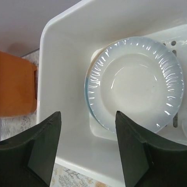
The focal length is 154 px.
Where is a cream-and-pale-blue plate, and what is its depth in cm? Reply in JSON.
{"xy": [136, 83], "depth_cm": 30.6}
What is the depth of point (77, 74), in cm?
39.0
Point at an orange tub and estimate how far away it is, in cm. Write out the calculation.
Location: (2, 86)
Endpoints: (2, 116), (3, 52)
Size in the image = sqrt((3 - 2)^2 + (116 - 52)^2) = 64 px
True size: about 23.5 cm
Distance from the camera = focal length * true size / size in the image = 154 * 23.5 / 64 = 56.5 cm
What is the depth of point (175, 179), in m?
0.051
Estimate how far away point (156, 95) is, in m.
0.279
